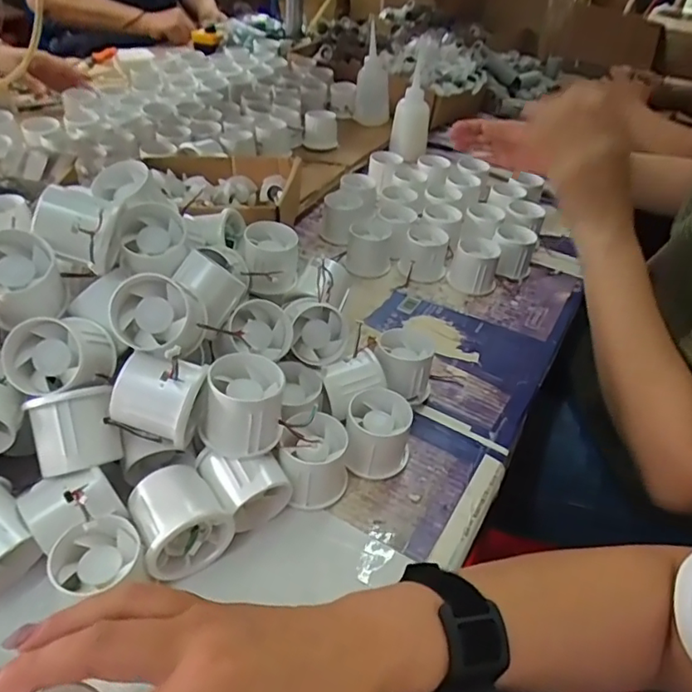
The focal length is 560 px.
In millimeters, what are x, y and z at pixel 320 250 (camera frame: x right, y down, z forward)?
(-33, -123, 719)

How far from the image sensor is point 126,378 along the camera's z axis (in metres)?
0.351

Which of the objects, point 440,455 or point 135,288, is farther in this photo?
point 440,455

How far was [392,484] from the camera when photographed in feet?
1.448

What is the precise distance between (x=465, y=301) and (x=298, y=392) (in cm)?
27.4

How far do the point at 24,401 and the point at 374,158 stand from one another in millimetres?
637

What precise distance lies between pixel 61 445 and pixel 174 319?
10.7 centimetres

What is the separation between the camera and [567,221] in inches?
24.76

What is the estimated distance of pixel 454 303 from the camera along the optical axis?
2.114 ft

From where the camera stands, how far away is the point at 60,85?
0.971m

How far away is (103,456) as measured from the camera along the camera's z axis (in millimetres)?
363

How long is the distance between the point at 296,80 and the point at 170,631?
1.046 metres

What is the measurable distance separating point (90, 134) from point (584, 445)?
78.6cm

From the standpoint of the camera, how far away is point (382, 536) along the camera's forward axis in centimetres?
40.5

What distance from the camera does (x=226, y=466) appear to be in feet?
1.246

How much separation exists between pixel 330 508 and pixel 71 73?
3.021 ft

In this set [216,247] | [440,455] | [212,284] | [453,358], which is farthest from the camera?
[453,358]

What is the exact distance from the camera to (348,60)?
4.102ft

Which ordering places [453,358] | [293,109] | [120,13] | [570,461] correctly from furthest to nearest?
[120,13] → [293,109] → [570,461] → [453,358]

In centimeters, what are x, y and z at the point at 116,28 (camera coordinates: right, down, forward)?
(-59.7, -82.5, 144.8)

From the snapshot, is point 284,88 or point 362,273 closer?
point 362,273

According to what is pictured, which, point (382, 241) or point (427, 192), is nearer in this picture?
point (382, 241)

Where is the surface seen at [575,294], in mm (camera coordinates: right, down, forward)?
(272, -61, 660)
